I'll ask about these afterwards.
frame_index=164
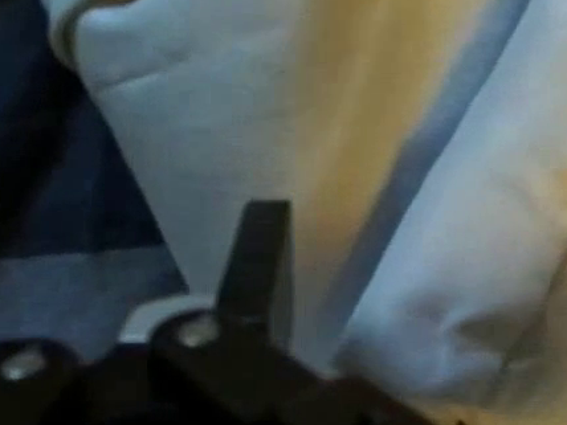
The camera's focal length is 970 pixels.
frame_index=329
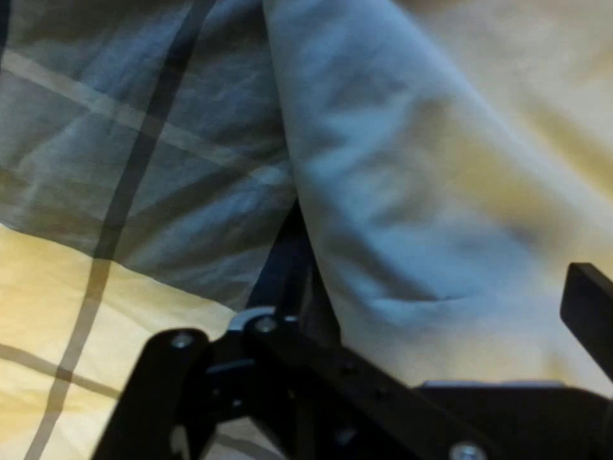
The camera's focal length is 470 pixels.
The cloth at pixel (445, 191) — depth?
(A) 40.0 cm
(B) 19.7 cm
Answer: B
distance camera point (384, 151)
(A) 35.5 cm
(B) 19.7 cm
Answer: B
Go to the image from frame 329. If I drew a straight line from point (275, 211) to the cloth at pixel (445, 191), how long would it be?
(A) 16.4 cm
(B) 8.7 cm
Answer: B
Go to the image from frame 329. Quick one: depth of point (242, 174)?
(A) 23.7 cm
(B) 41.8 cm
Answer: A
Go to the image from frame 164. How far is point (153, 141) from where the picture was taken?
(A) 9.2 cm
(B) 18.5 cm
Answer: B
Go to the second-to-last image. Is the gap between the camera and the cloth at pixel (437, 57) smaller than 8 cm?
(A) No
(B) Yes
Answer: A
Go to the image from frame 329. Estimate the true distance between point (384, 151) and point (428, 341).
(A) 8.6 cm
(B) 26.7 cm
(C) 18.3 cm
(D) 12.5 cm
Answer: A
